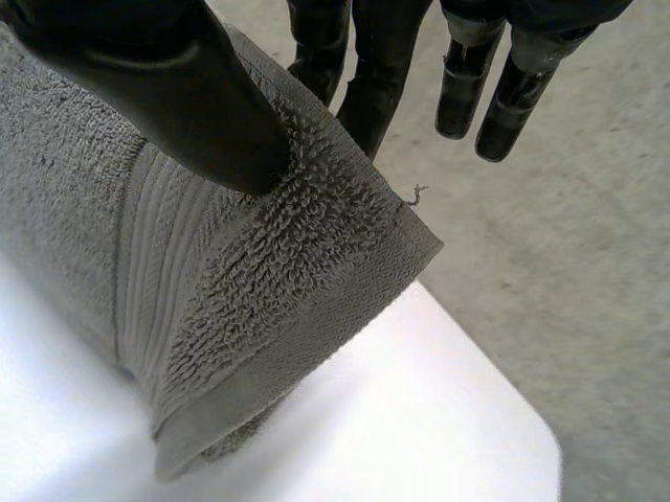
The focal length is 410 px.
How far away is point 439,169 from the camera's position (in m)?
0.699

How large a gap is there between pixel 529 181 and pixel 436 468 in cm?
43.2

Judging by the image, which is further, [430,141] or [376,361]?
[430,141]

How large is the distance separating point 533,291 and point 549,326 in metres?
0.061

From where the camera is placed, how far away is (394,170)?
73.9 centimetres

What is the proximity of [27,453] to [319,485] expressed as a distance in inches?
9.43

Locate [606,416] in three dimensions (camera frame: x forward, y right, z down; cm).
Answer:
(62.6, 42.2, 26.0)

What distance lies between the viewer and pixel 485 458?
0.524 meters

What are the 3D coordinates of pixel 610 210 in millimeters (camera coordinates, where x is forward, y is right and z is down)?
(585, 400, -53)

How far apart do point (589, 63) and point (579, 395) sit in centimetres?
49.6

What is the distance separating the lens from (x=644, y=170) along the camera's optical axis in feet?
1.833

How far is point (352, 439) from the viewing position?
0.442 meters

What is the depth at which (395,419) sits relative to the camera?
49.2 cm

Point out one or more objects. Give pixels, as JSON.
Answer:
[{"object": "towel", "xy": [241, 272]}]

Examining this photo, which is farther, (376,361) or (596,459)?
(596,459)

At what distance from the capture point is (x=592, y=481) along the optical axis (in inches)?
25.57

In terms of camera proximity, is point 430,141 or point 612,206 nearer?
point 612,206

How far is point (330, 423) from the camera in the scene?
44.2 centimetres
